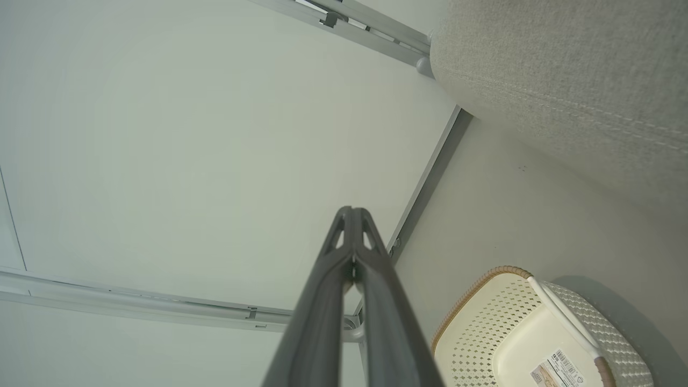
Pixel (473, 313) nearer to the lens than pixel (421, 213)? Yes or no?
yes
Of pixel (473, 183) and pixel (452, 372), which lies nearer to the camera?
pixel (452, 372)
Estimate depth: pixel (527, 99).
227 mm
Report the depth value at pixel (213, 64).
627 mm
